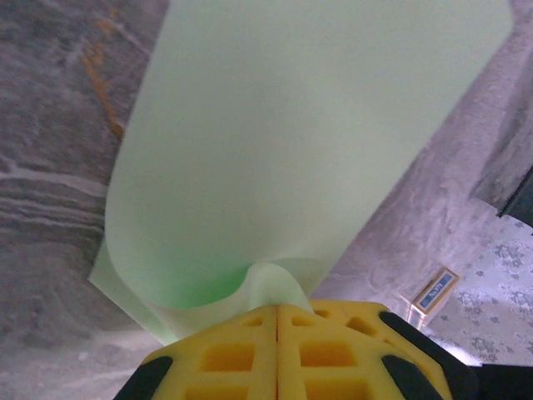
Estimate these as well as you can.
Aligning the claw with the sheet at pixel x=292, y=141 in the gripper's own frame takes 0.4 cm right and 5.0 cm up.
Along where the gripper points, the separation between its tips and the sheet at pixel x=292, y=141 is 1.2 cm.
